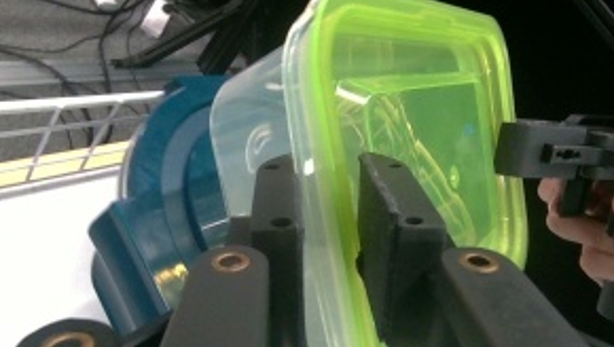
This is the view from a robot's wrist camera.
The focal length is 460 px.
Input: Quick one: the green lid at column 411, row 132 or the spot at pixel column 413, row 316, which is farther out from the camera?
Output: I think the green lid at column 411, row 132.
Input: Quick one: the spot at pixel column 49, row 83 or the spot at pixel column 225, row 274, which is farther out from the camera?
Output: I think the spot at pixel column 49, row 83.
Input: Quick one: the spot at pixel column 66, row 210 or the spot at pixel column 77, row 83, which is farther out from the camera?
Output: I think the spot at pixel column 77, row 83.
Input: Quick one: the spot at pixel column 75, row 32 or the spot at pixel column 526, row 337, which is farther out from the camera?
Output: I think the spot at pixel column 75, row 32.
